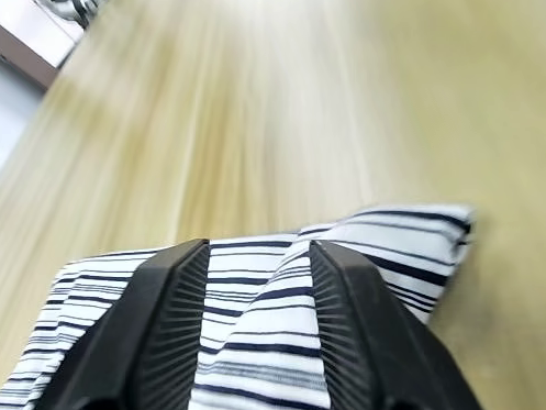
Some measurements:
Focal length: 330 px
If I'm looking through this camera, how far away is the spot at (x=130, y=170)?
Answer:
About 35.7 cm
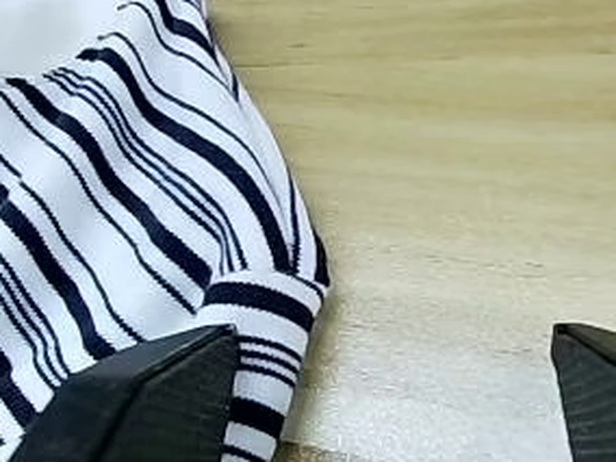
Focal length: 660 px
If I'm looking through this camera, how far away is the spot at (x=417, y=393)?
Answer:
About 10.0 cm
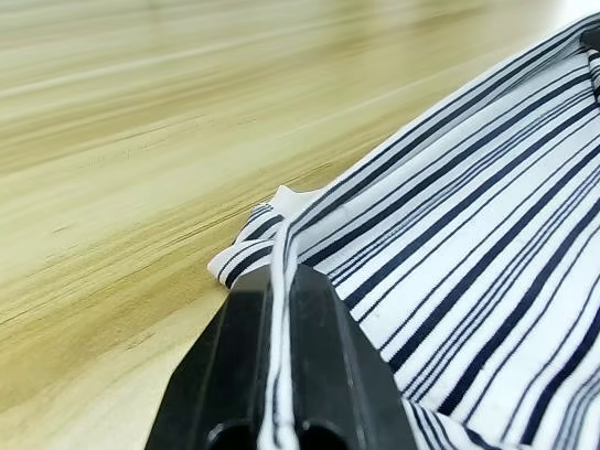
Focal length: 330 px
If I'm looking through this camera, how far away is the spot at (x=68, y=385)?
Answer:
About 10.3 cm
